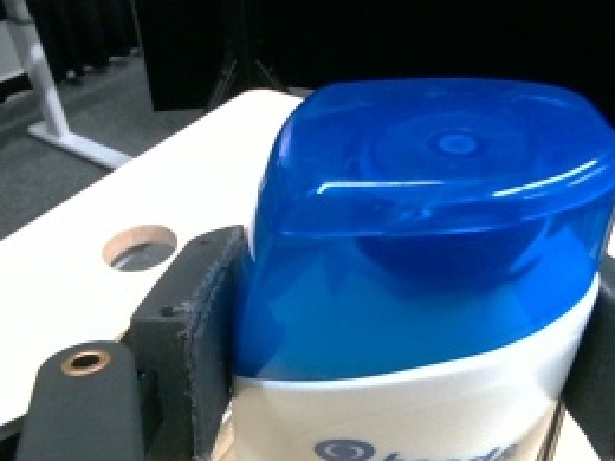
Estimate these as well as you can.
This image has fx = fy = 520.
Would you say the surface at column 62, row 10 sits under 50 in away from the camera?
No.
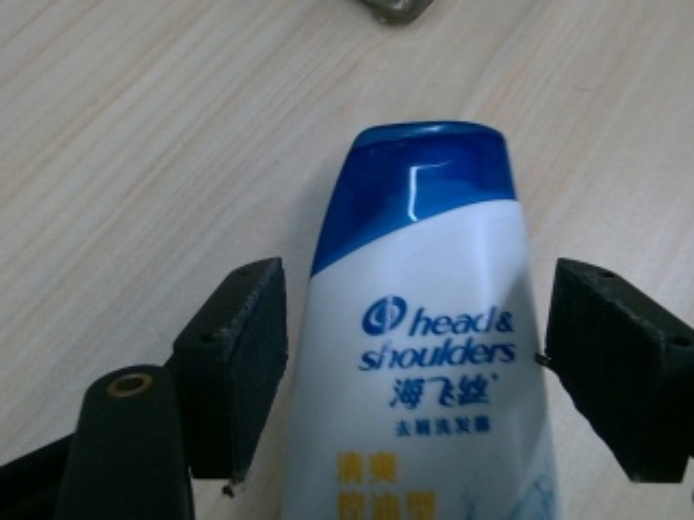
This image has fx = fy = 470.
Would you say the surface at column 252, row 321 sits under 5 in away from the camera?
Yes.
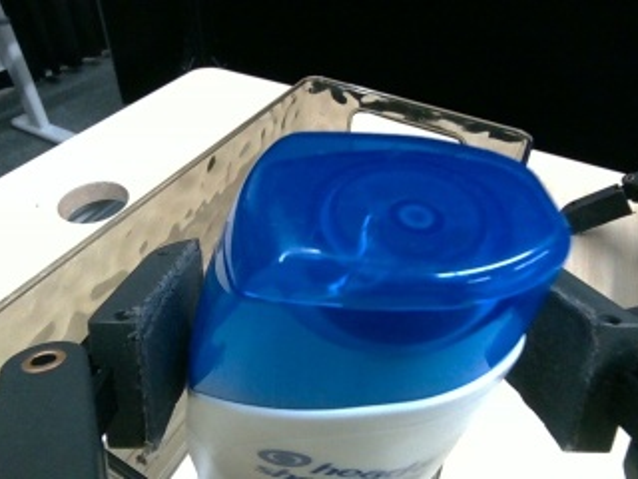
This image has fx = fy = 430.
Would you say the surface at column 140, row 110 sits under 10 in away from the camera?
No.
